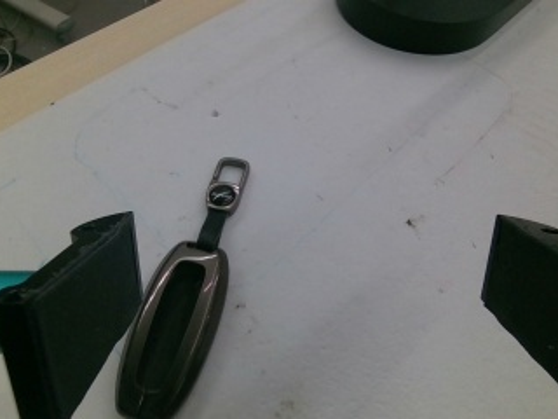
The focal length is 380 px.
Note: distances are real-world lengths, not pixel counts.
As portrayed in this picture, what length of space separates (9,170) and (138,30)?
182mm

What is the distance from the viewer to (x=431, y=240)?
228mm

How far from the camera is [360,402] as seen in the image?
7.16 inches

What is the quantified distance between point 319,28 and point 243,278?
0.778 feet

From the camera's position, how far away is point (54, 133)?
10.33 inches

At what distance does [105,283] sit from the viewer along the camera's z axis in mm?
75

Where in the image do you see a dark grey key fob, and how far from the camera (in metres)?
(173, 336), 0.180 metres

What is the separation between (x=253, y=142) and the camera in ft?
0.863

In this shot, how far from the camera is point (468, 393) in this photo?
0.185 m

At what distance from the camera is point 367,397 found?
183mm

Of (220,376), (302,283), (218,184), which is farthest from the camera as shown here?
(218,184)

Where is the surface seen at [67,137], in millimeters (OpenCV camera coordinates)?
(-149, -51, 261)

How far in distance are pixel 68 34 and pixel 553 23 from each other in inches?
56.08

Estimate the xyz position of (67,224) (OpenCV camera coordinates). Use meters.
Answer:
(-0.129, 0.009, 0.227)

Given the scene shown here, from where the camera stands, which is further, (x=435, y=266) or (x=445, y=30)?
(x=445, y=30)

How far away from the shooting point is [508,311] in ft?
0.298

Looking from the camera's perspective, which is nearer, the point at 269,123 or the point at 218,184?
the point at 218,184

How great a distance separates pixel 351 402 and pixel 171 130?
0.205 metres
